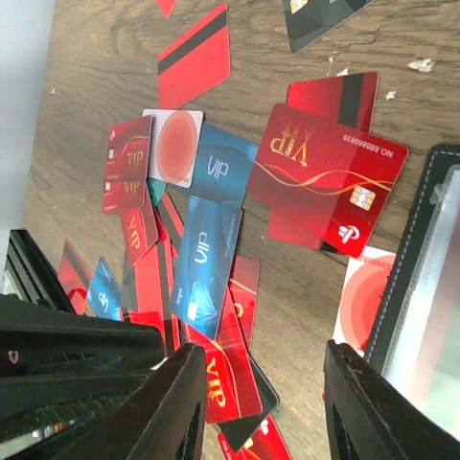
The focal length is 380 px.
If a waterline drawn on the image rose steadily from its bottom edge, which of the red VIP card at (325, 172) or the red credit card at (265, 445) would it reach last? The red VIP card.
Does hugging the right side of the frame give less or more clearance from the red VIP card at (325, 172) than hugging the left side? Less.
